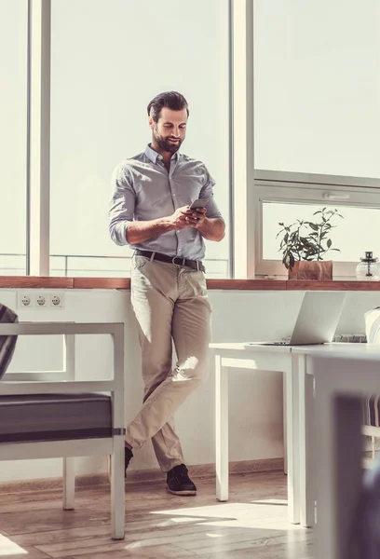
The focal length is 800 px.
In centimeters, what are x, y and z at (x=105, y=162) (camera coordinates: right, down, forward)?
(-40, -55, 382)

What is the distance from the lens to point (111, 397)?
2572mm

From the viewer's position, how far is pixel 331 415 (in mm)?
525

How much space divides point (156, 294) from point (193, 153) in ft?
3.12

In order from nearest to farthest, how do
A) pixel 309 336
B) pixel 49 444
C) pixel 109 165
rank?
1. pixel 49 444
2. pixel 309 336
3. pixel 109 165

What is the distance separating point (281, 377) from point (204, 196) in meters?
1.01

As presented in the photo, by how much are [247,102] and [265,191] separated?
1.53 ft

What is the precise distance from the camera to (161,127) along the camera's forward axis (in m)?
3.50

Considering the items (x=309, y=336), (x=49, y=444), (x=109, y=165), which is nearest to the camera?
(x=49, y=444)

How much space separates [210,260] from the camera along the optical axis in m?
4.11

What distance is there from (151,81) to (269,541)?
2290 mm

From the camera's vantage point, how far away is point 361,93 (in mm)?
4453

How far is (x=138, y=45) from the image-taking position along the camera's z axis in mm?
3920

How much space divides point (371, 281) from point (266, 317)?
651 mm

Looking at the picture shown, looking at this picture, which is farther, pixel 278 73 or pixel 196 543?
pixel 278 73

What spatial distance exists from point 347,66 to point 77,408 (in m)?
2.76

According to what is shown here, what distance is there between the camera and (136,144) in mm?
3879

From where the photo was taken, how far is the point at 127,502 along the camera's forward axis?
3.24m

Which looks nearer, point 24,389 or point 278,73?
point 24,389

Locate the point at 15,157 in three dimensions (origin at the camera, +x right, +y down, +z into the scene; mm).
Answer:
(-799, -556, 3682)

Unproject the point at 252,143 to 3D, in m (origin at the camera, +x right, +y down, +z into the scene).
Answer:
(0.32, -0.69, 4.12)

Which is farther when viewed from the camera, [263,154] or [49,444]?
[263,154]

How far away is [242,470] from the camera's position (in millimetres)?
3930
